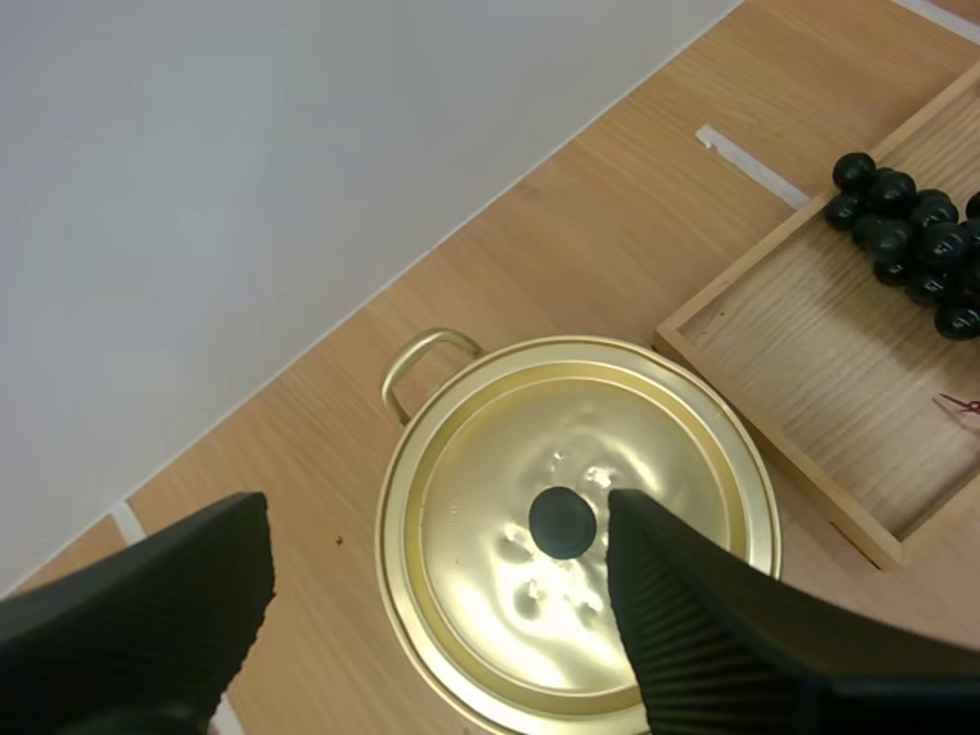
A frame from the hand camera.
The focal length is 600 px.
From the camera's viewpoint, the closer of the lid and the dark round knob seen at x=562, y=519 is the dark round knob.
From where the picture was taken, the wooden tray is about 32 centimetres away.
From the lid seen at x=506, y=470 to the wooden tray seen at x=832, y=366 it is 19 centimetres.
A grasp on the dark round knob seen at x=562, y=519 requires a jaw opening of about 3 centimetres.
